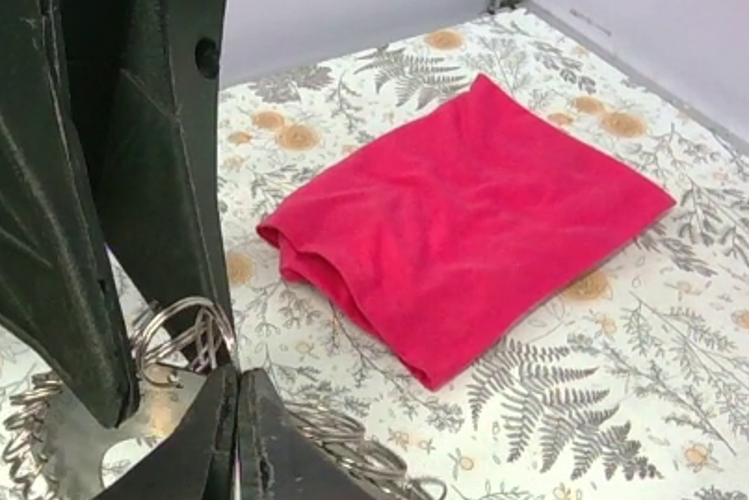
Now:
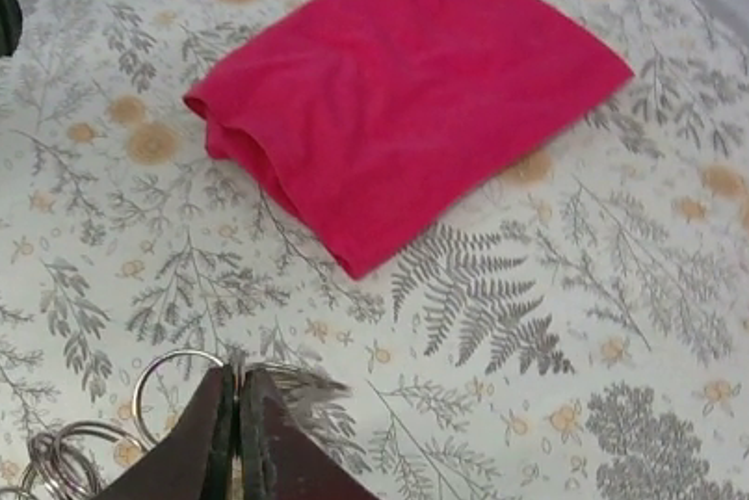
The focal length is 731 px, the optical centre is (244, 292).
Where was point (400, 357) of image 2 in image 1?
[484, 464]
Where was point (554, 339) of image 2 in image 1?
[636, 445]
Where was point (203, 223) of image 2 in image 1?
[280, 340]
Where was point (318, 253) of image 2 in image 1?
[394, 367]
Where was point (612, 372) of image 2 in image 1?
[700, 477]
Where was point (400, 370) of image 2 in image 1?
[485, 477]
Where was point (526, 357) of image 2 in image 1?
[611, 463]
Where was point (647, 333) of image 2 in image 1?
[729, 439]
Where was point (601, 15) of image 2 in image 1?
[635, 153]
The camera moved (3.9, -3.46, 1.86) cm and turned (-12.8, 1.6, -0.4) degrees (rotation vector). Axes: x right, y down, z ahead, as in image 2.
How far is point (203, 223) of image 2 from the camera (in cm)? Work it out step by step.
Match in image 1: (280, 340)
Lens distortion: small
Corrected for the turn = (280, 340) rotated by (12.8, -1.6, 0.4) degrees = (260, 176)
Disparity in x = 260 - 203 = 57 px
Pixels from centre = 260 - 244 = 16 px
Depth = (focal length * move right - pixels from centre * move ahead) / disparity = (731 * 3.9 - 16 * 1.86) / 57 = (2850.9 - 29.76) / 57 = 2821.14 / 57 = 49.5 cm
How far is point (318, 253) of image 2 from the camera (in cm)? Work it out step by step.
Match in image 1: (394, 367)
Lens distortion: small
Corrected for the turn = (394, 367) rotated by (12.8, -1.6, 0.4) degrees = (373, 204)
Disparity in x = 373 - 318 = 55 px
Pixels from centre = 373 - 244 = 129 px
Depth = (focal length * move right - pixels from centre * move ahead) / disparity = (731 * 3.9 - 129 * 1.86) / 55 = (2850.9 - 239.94) / 55 = 2610.96 / 55 = 47.5 cm
